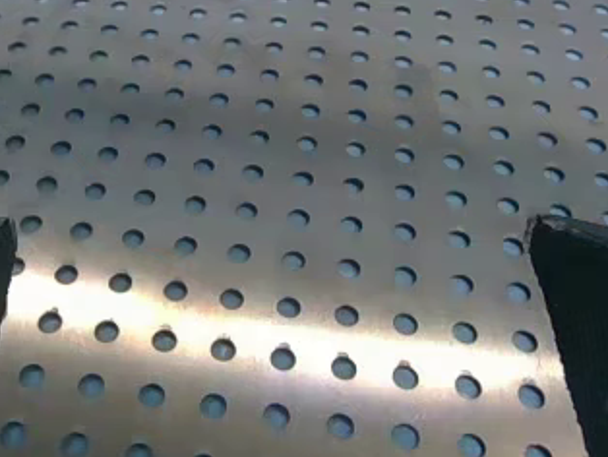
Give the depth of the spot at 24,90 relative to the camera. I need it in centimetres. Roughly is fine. Roughly 27 cm.
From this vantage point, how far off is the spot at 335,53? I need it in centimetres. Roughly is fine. Roughly 30 cm.
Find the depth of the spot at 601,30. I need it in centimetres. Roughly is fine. Roughly 33 cm.
